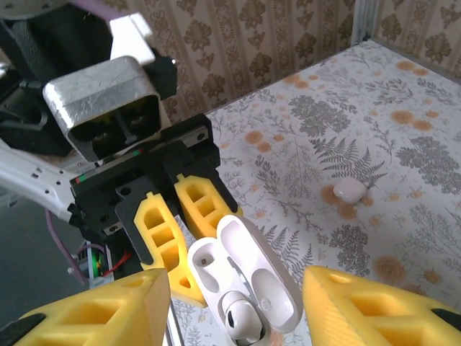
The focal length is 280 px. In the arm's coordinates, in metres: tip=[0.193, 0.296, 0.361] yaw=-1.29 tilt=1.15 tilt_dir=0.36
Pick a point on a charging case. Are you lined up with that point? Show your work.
Charging case: pixel (240, 251)
Spot straight below the gripper: (254, 312)
Offset right in the image ≈ -0.004 m
Offset up in the image ≈ 0.027 m
Image right, in the arm's axes = (cos(yaw), sin(yaw)) = (cos(-1.29), sin(-1.29)) = (0.277, -0.961)
Image up, in the arm's axes = (-sin(yaw), cos(yaw)) = (0.961, 0.277)
Move = offset right · image right + offset up · image up = -0.004 · (0.277, -0.961) + 0.027 · (0.961, 0.277) = (0.025, 0.011) m
New position = tip + move = (0.193, 0.296) + (0.025, 0.011) = (0.218, 0.307) m
Distance to move = √(0.025² + 0.011²) = 0.027 m
Lined up (within 0.02 m)? 0.027 ≥ 0.02, so no
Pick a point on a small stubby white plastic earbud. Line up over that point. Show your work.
Small stubby white plastic earbud: pixel (243, 324)
Spot straight below the gripper: (254, 312)
Offset right in the image ≈ -0.004 m
Offset up in the image ≈ -0.004 m
Image right, in the arm's axes = (cos(yaw), sin(yaw)) = (cos(-1.29), sin(-1.29)) = (0.277, -0.961)
Image up, in the arm's axes = (-sin(yaw), cos(yaw)) = (0.961, 0.277)
Move = offset right · image right + offset up · image up = -0.004 · (0.277, -0.961) + (-0.004) · (0.961, 0.277) = (-0.005, 0.003) m
New position = tip + move = (0.193, 0.296) + (-0.005, 0.003) = (0.188, 0.299) m
Distance to move = √((-0.005)² + 0.003²) = 0.006 m
Lined up before moving (within 0.02 m)? 0.006 < 0.02, so yes
